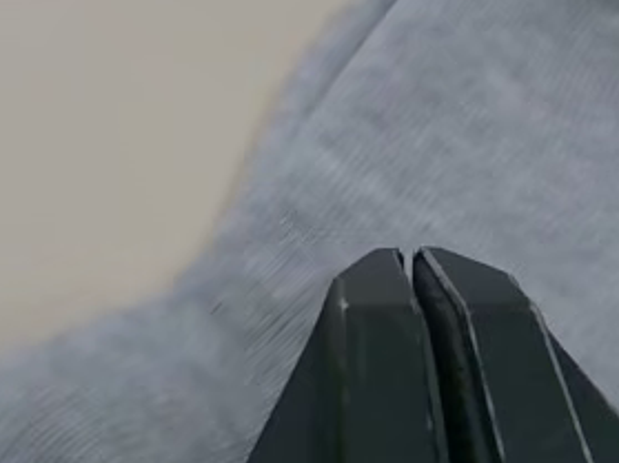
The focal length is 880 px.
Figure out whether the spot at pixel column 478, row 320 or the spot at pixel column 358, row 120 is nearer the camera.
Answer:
The spot at pixel column 478, row 320
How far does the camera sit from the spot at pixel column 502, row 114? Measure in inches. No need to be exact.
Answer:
5 in
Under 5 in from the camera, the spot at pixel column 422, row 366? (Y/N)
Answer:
Y
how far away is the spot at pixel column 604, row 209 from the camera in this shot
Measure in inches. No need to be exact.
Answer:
5 in
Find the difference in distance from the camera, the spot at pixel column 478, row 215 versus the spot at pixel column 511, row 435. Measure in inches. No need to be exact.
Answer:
2 in
